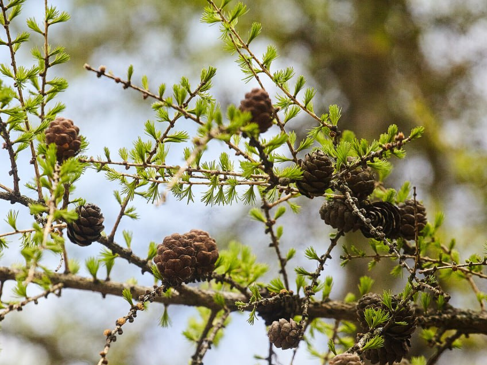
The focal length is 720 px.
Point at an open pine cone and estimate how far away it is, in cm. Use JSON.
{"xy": [259, 108], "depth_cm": 37.9}
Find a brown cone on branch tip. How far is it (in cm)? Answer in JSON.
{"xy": [186, 257], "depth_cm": 42.5}
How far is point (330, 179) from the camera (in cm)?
40.9
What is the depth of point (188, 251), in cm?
42.9
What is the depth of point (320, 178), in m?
0.406
